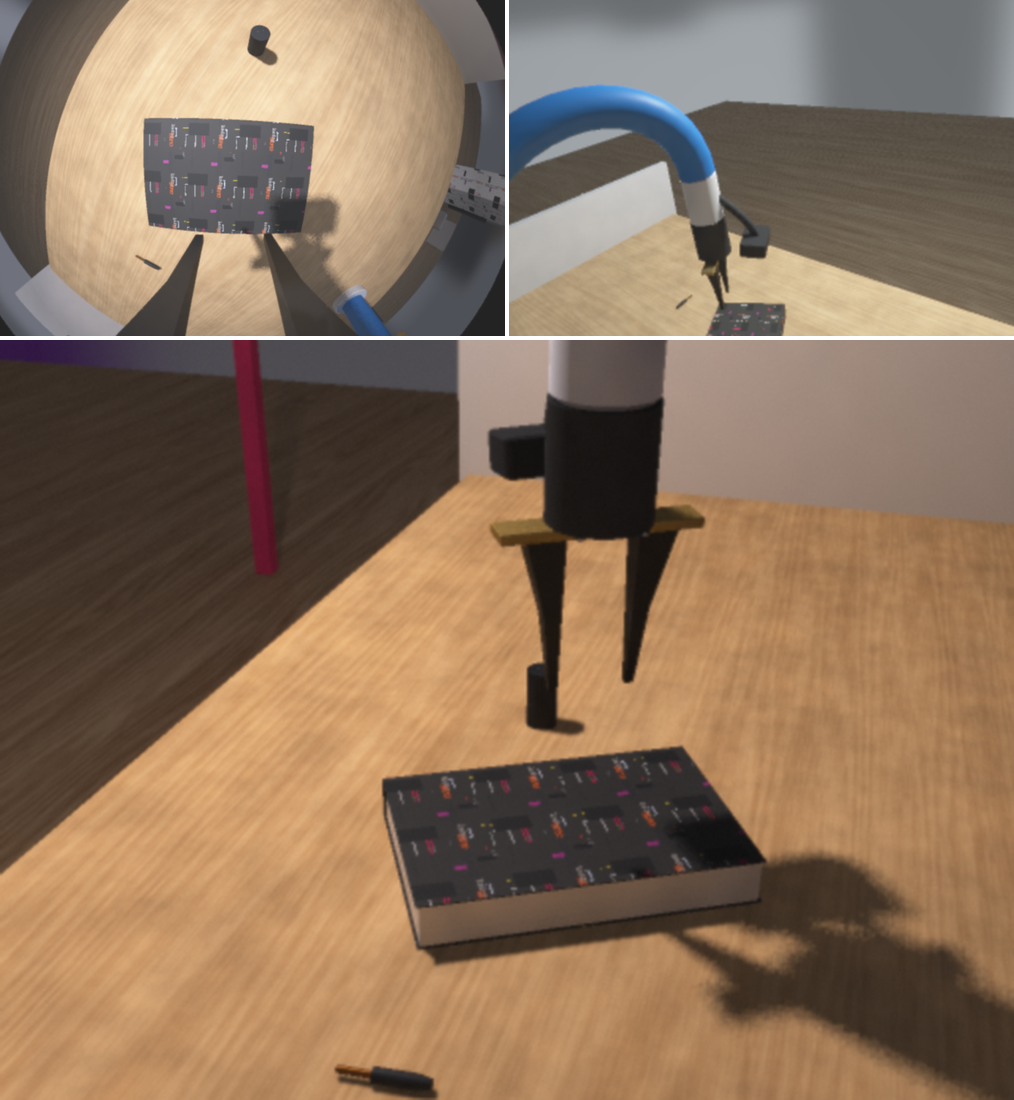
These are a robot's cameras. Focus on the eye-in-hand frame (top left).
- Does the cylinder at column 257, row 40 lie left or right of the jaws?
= right
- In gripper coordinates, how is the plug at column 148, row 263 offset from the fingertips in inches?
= left: 5.6 / down: 5.7 / forward: 4.2
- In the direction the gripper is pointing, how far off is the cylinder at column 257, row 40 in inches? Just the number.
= 3.4
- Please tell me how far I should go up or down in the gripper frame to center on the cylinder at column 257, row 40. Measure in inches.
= up: 6.7
